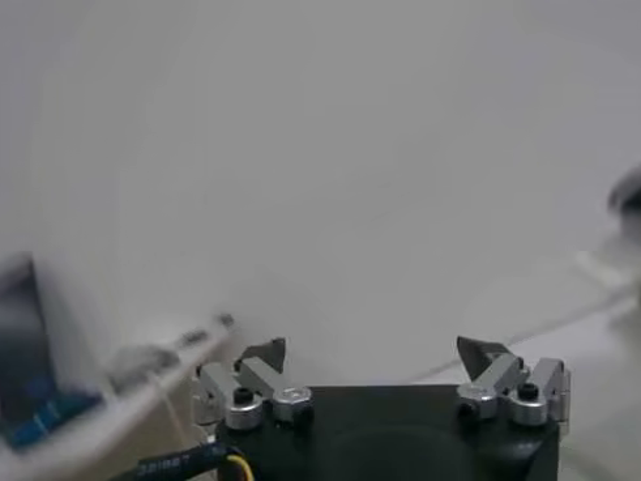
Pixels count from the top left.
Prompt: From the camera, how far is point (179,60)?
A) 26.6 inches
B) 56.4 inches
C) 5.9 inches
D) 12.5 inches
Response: A

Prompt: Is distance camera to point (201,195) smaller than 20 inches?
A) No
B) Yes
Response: A

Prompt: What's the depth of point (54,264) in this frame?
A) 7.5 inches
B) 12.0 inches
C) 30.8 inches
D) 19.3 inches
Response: C

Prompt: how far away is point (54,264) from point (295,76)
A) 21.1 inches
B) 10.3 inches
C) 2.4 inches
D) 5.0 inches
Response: A

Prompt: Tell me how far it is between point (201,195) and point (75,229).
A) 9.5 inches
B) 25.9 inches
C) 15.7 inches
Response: A

